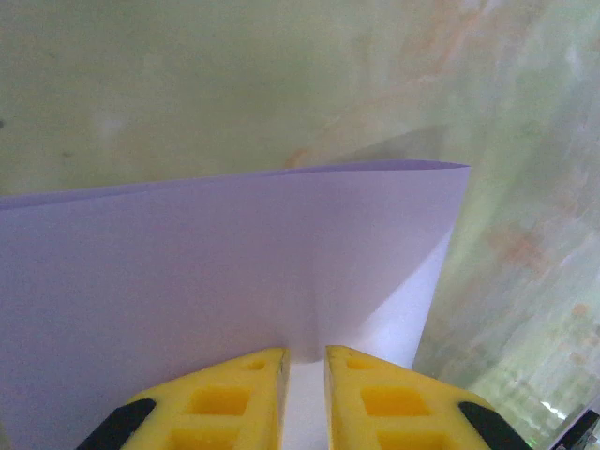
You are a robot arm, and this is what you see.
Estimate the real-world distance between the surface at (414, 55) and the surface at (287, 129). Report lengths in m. Approximately 0.035 m.
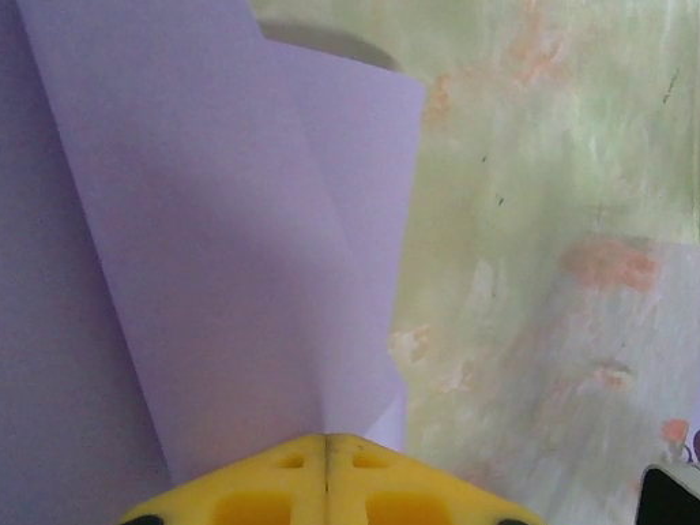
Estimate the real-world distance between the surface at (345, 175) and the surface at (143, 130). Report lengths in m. Approximately 0.041 m.
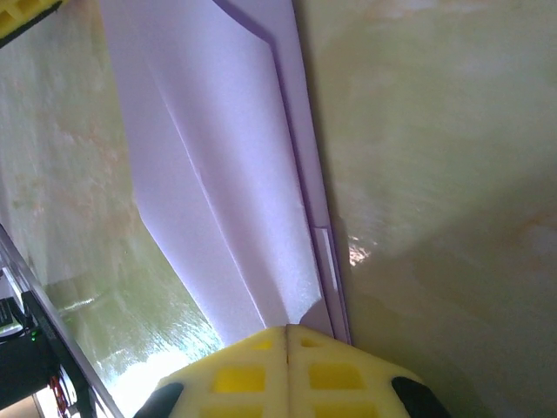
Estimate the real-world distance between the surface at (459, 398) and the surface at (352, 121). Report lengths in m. Approximately 0.058 m.
